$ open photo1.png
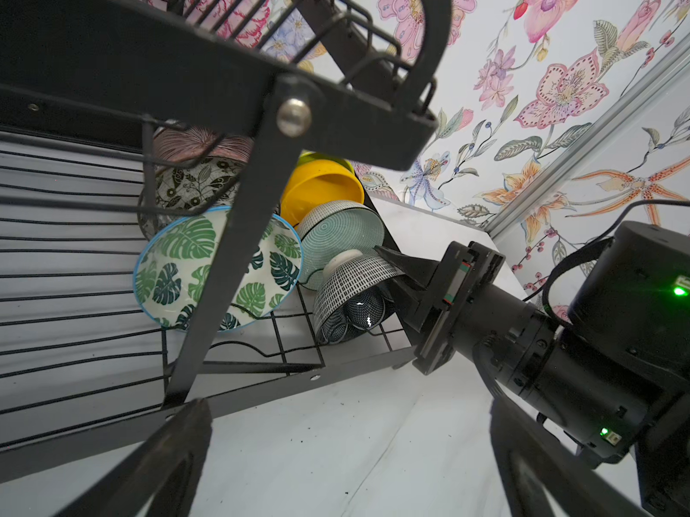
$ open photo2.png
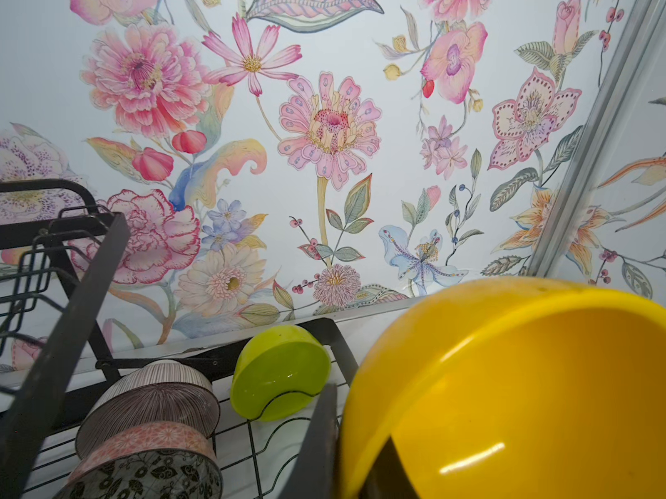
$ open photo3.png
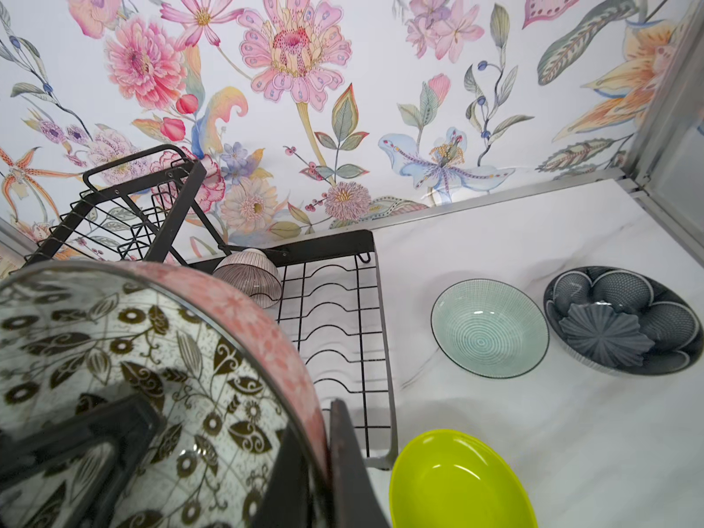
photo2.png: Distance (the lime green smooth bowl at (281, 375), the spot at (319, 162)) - 11.0 in
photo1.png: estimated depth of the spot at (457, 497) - 11.4 in
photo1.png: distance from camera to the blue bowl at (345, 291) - 9.8 in
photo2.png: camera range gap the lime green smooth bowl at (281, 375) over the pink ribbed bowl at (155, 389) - 4.2 in
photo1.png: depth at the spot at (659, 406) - 5.7 in
